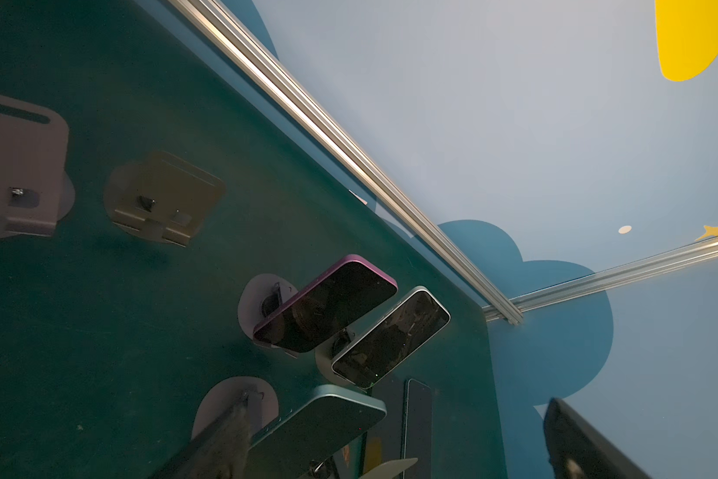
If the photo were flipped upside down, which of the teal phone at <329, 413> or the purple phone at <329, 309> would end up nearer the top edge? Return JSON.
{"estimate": "the teal phone"}

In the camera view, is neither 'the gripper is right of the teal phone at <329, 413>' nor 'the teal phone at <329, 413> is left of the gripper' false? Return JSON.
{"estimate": "yes"}

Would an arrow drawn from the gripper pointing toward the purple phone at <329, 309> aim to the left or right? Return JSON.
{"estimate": "left"}

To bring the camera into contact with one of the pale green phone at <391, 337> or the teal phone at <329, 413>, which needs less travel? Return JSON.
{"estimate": "the teal phone"}

